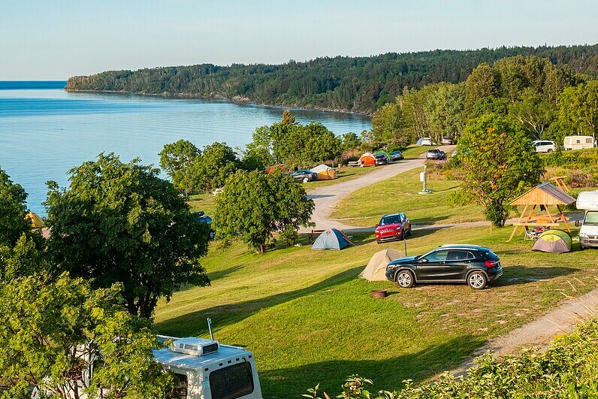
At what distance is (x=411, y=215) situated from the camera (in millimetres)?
52012

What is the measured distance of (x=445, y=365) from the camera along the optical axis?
1784 centimetres

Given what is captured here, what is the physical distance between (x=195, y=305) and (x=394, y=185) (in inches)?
1521

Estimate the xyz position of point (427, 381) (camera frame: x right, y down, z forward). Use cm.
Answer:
(294, 416, 1655)

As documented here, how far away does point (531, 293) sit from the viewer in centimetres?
2313

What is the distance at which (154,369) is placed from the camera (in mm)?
13300

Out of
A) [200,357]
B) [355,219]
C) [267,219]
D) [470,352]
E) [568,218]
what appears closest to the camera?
[200,357]

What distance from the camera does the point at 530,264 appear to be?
90.0 feet

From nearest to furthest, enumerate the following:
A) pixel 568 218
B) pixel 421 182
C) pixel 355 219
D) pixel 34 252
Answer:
pixel 34 252
pixel 568 218
pixel 355 219
pixel 421 182

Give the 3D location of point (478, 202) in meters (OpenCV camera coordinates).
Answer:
(9.50, 0.16, 38.53)

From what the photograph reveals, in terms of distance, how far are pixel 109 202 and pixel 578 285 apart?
16.0 meters

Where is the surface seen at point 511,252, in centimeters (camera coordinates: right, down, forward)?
(888, 223, 3034)

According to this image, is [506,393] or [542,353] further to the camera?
[542,353]

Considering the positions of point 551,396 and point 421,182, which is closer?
point 551,396

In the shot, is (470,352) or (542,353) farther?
(470,352)

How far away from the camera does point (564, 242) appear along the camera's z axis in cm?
2951

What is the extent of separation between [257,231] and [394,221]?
8803mm

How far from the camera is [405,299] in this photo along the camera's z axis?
2408 cm

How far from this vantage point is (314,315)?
78.8ft

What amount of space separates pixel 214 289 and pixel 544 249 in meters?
15.8

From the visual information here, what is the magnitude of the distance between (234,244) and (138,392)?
38.8m

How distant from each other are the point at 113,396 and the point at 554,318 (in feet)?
40.5

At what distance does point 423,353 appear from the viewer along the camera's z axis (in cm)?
1908
